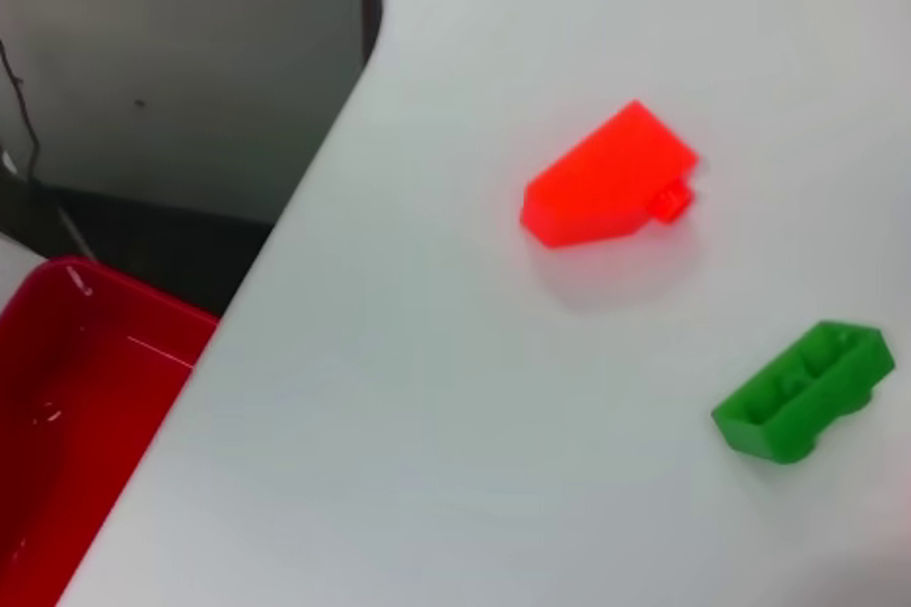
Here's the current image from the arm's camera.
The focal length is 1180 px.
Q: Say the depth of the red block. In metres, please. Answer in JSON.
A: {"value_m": 0.242}
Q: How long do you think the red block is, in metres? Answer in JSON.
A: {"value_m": 0.035}
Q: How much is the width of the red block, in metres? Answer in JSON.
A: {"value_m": 0.021}
